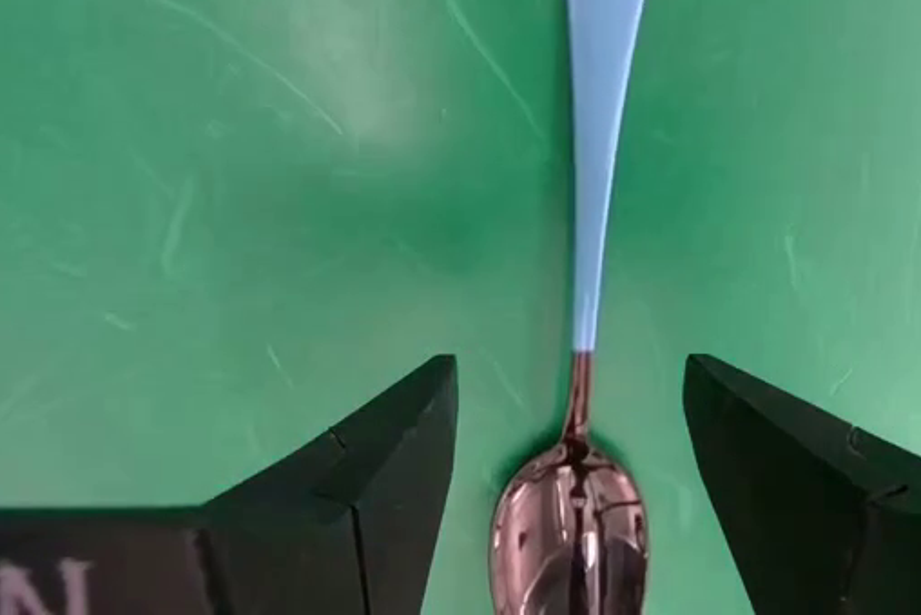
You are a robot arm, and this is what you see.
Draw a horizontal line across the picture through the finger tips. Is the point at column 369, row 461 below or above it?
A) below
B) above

A

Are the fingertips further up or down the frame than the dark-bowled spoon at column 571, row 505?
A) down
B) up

B

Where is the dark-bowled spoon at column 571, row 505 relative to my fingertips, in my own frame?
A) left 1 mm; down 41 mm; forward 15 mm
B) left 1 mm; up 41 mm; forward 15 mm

A

